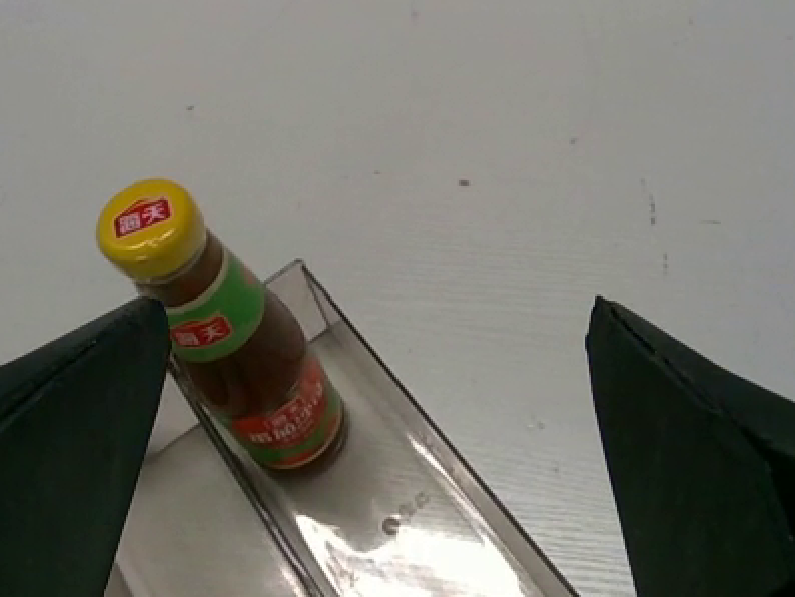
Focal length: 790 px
(1) I'm curious how wide the yellow cap is.
Solution: I'd estimate 3.2cm.
(2) Report the depth value at the yellow cap.
Solution: Around 24.6cm.
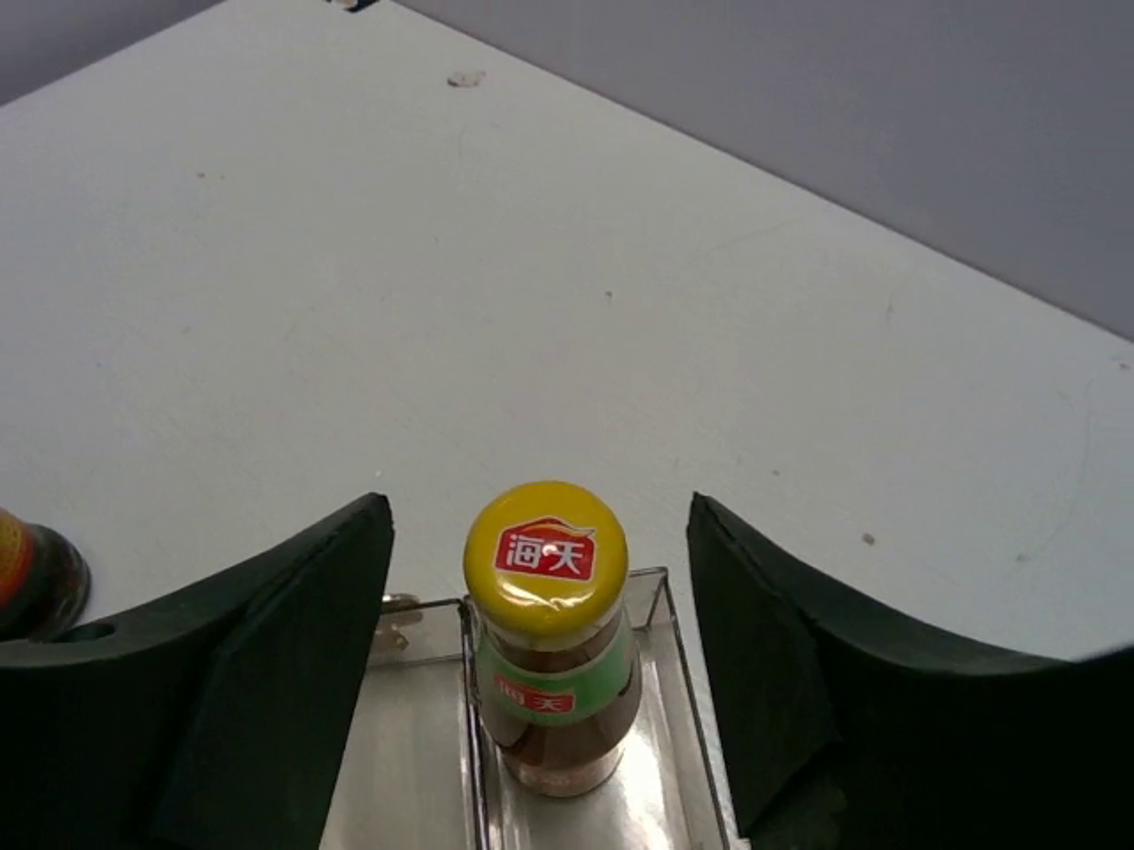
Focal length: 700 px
(3) Report the depth value at the yellow cap.
Solution: Around 13.7cm.
